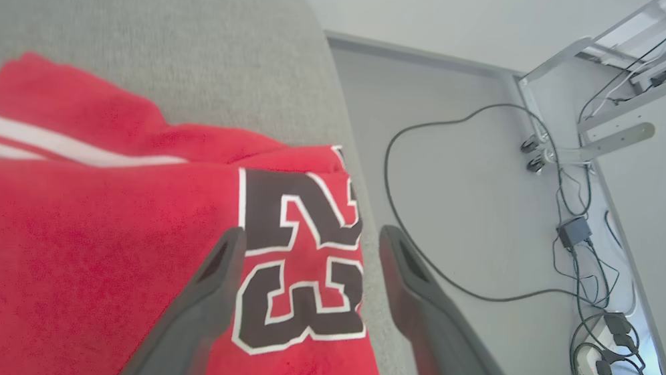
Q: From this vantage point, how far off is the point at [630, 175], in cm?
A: 93.9 cm or so.
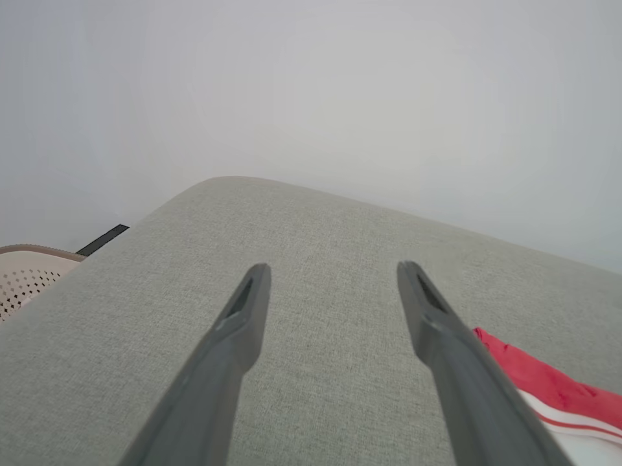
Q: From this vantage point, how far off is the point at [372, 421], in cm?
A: 20.4 cm or so.
